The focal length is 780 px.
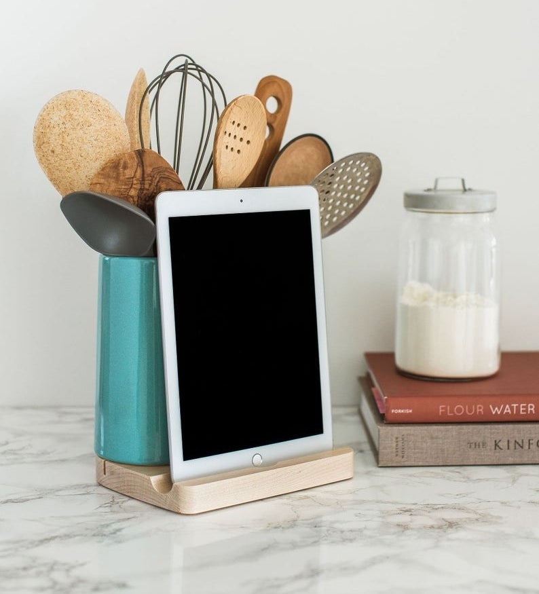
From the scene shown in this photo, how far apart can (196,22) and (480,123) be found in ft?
1.31

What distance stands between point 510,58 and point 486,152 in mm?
126

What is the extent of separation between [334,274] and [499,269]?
219mm

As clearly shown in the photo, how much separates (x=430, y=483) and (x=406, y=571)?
8.0 inches

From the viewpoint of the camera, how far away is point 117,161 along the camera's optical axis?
2.40 ft

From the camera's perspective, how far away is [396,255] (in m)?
1.07

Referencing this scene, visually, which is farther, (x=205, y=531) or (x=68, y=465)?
(x=68, y=465)

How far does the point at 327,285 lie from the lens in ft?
3.52

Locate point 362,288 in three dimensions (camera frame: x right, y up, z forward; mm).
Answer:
(128, 12, 1077)

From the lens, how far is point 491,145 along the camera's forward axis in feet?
3.44

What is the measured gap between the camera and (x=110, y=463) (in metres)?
0.78

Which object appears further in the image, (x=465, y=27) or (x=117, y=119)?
(x=465, y=27)

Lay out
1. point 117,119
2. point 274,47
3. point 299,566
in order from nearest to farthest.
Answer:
point 299,566 → point 117,119 → point 274,47

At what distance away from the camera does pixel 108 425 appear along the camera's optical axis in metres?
0.78

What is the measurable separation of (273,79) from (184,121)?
0.22 meters

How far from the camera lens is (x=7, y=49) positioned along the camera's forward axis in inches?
39.6

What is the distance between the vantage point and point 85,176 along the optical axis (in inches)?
29.1

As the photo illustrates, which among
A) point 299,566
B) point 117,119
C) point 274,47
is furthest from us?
point 274,47

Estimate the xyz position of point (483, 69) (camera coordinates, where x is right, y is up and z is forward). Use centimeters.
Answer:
(28, 30, 104)

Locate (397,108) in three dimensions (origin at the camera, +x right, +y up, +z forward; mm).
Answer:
(169, 249, 1036)

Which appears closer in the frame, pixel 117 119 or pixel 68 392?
pixel 117 119

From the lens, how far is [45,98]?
1017 millimetres

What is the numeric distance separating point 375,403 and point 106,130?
453mm
